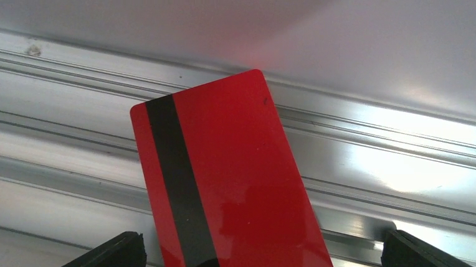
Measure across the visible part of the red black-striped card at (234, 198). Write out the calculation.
Real span ≈ 5.3 cm
Endpoints: (155, 222), (301, 178)
Span in pixels = √((301 − 155)² + (222 − 178)²) = 152 px
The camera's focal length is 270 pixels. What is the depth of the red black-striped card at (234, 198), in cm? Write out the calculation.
Distance = focal length × real span / span in pixels = 270 × 5.3 / 152 = 9.4 cm
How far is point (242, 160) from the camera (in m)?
0.10
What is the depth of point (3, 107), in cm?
12.8
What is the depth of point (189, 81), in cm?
12.2
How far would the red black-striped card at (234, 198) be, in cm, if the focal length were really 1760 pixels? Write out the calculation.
Distance = focal length × real span / span in pixels = 1760 × 5.3 / 152 = 61.4 cm
